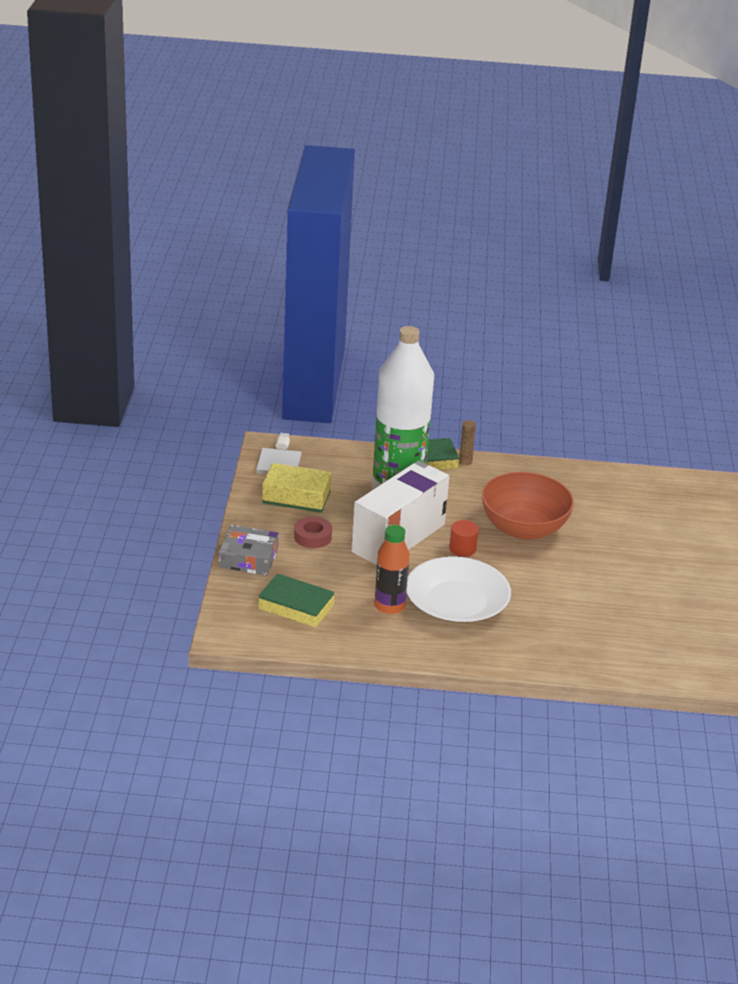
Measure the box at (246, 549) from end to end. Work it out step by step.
Physical size ≈ 8.4 cm
Endpoints: (222, 545), (275, 554)
Size in the image = sqrt((275 - 222)^2 + (554 - 545)^2) = 54 px
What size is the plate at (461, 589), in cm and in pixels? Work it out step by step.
Physical size ≈ 15.7 cm
Endpoints: (407, 589), (509, 589)
Size in the image = 509 - 407 = 102 px
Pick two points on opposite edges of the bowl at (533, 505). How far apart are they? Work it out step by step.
Physical size ≈ 14.5 cm
Endpoints: (483, 505), (573, 505)
Size in the image = 573 - 483 = 90 px
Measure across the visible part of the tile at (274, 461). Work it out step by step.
Physical size ≈ 6.6 cm
Endpoints: (259, 460), (297, 464)
Size in the image = sqrt((297 - 259)^2 + (464 - 460)^2) = 38 px
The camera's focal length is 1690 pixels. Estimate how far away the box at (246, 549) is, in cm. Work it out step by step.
Distance = focal length * physical size / size in the image = 1690 * 8.4 / 54 = 262.9 cm
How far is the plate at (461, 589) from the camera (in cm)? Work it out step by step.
Distance = focal length * physical size / size in the image = 1690 * 15.7 / 102 = 260.1 cm
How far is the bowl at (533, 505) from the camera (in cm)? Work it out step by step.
Distance = focal length * physical size / size in the image = 1690 * 14.5 / 90 = 272.3 cm
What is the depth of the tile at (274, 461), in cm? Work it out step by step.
Distance = focal length * physical size / size in the image = 1690 * 6.6 / 38 = 293.5 cm
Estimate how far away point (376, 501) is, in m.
2.643
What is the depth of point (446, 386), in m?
4.780
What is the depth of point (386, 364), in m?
2.687
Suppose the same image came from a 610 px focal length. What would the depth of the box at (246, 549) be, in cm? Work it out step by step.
Distance = focal length * physical size / size in the image = 610 * 8.4 / 54 = 94.9 cm
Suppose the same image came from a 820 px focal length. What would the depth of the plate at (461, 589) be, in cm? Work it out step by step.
Distance = focal length * physical size / size in the image = 820 * 15.7 / 102 = 126.2 cm
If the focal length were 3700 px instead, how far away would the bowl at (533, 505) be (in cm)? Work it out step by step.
Distance = focal length * physical size / size in the image = 3700 * 14.5 / 90 = 596.1 cm
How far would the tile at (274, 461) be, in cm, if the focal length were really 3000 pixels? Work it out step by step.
Distance = focal length * physical size / size in the image = 3000 * 6.6 / 38 = 521.1 cm
